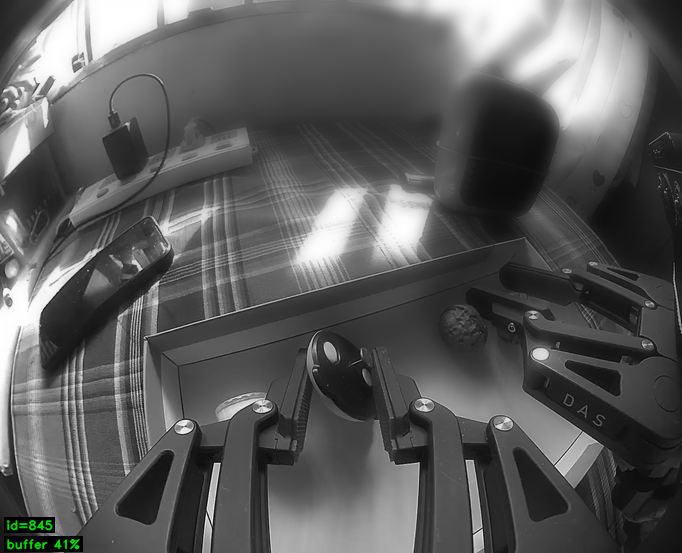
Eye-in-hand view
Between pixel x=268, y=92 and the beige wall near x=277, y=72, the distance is 3.7 centimetres.
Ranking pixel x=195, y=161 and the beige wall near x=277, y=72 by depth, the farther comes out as the beige wall near x=277, y=72.
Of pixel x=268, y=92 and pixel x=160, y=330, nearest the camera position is pixel x=160, y=330.
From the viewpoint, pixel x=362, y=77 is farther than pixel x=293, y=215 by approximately 12.0 centimetres.
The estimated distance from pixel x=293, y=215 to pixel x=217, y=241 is 6.4 centimetres.
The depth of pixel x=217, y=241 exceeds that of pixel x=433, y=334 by 3.8 centimetres.
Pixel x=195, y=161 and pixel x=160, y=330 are 18.9 centimetres apart.
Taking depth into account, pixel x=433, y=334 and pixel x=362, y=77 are 40.7 centimetres apart.
